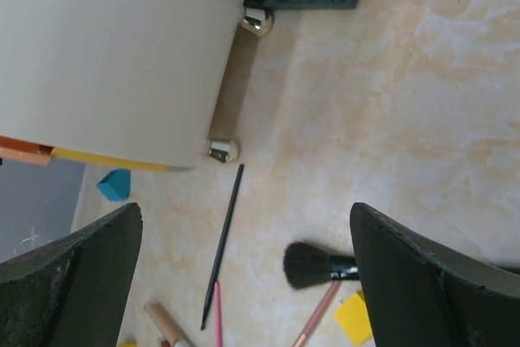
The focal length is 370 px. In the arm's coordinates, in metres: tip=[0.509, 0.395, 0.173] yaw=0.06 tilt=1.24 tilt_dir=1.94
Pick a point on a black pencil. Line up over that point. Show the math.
Black pencil: pixel (236, 186)
Where the gripper would land: (389, 229)
Offset right in the picture ≈ -0.142 m
Offset up in the picture ≈ 0.046 m
Picture right, in the arm's axes = (cos(yaw), sin(yaw)) = (cos(0.06), sin(0.06)) = (0.998, 0.060)
Picture up, in the arm's axes = (-sin(yaw), cos(yaw)) = (-0.060, 0.998)
Move = offset right × picture right + offset up × picture up = -0.142 × (0.998, 0.060) + 0.046 × (-0.060, 0.998) = (-0.144, 0.037) m
Target = tip + move = (0.509, 0.395) + (-0.144, 0.037) = (0.365, 0.432) m
Length of the move = √((-0.144)² + 0.037²) = 0.149 m
Lined up before the move (within 0.02 m)? 0.149 ≥ 0.02, so no
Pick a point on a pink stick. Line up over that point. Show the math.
Pink stick: pixel (219, 316)
Where the gripper would land: (389, 229)
Offset right in the picture ≈ -0.172 m
Offset up in the picture ≈ -0.074 m
Picture right, in the arm's axes = (cos(yaw), sin(yaw)) = (cos(0.06), sin(0.06)) = (0.998, 0.060)
Picture up, in the arm's axes = (-sin(yaw), cos(yaw)) = (-0.060, 0.998)
Move = offset right × picture right + offset up × picture up = -0.172 × (0.998, 0.060) + (-0.074) × (-0.060, 0.998) = (-0.167, -0.084) m
Target = tip + move = (0.509, 0.395) + (-0.167, -0.084) = (0.342, 0.311) m
Length of the move = √((-0.167)² + (-0.084)²) = 0.187 m
Lined up before the move (within 0.02 m)? 0.187 ≥ 0.02, so no
